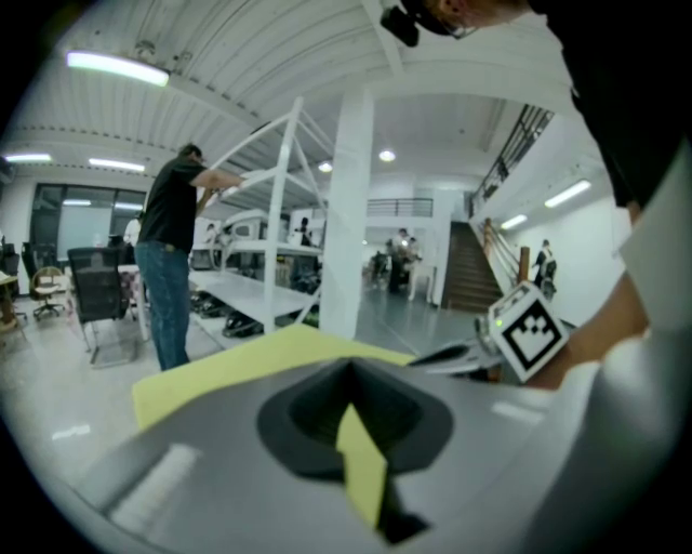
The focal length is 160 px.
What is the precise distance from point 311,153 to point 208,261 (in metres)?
4.738

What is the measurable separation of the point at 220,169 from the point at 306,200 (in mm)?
1104

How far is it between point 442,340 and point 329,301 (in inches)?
46.20

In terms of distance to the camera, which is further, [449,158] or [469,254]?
[449,158]

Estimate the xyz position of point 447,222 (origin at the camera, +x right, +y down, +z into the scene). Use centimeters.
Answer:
(175.6, -96.6, 251.4)

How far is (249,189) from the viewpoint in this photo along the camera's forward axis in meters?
0.999

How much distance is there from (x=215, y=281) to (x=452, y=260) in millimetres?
3420

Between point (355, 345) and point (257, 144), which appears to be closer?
point (355, 345)

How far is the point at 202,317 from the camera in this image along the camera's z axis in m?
1.507

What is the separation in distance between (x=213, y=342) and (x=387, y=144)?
7154 mm

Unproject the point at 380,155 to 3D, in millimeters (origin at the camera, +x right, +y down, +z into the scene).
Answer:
(1311, -4805, 5466)

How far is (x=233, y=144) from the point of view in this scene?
2.038 m

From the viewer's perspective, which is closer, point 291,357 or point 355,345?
point 291,357

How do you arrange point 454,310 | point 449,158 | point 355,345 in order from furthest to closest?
point 449,158
point 454,310
point 355,345

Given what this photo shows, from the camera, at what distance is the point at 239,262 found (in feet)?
17.722

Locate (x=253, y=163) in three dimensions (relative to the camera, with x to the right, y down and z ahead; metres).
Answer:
(-0.914, -1.118, 1.285)

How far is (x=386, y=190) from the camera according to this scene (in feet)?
20.931

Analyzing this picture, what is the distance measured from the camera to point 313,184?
3.303 feet

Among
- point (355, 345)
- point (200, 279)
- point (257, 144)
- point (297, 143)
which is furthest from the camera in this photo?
point (200, 279)

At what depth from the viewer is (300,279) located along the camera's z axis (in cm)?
176.2

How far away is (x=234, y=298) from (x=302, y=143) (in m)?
1.314

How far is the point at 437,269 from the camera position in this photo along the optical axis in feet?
8.737

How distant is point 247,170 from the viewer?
139.1 centimetres
